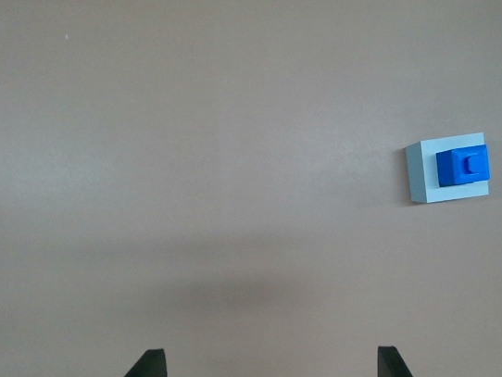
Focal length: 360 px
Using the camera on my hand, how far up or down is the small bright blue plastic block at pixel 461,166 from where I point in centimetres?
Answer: up: 8.7 centimetres
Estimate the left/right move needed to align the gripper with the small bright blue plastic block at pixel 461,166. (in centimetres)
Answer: right: 21.9 centimetres
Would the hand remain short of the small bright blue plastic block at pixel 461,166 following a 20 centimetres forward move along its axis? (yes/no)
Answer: yes
